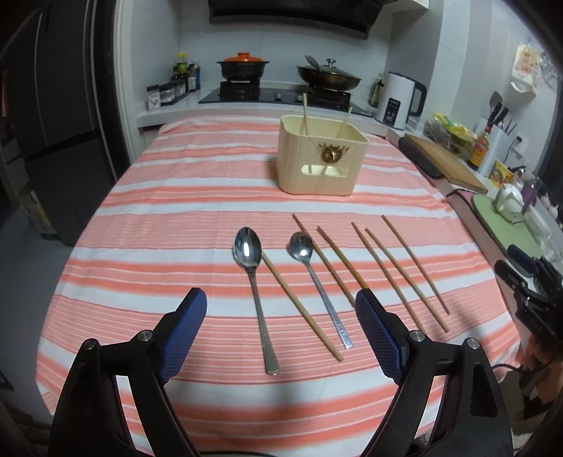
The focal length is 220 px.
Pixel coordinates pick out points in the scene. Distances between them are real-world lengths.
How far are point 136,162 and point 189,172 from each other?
0.20 m

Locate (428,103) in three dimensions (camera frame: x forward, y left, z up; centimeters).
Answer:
(73.1, -72.3, 62.9)

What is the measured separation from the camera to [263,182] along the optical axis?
44.7cm

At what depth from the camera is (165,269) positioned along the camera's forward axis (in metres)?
0.28

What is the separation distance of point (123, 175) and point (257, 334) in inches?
19.69

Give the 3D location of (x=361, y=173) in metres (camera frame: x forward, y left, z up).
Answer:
(0.522, -0.214, 0.153)

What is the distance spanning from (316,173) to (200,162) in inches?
11.15

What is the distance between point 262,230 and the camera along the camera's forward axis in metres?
0.35

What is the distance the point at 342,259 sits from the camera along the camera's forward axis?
1.051 feet

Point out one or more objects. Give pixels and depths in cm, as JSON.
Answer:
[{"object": "striped tablecloth", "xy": [176, 211], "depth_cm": 36.2}, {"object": "cream utensil holder", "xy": [322, 158], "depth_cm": 37.3}, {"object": "smaller spoon", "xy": [317, 285], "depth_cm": 28.7}, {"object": "large spoon", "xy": [255, 292], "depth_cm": 27.2}]

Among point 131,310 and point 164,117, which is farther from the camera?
point 164,117

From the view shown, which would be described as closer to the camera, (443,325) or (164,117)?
(443,325)

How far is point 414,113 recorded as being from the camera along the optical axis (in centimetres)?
70.5

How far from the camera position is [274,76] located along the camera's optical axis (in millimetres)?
1088

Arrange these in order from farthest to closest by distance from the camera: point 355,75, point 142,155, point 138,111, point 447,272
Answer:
point 355,75
point 138,111
point 142,155
point 447,272

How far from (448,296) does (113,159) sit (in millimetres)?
1186

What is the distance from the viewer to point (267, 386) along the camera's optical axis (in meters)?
0.19

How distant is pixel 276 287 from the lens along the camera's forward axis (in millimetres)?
282
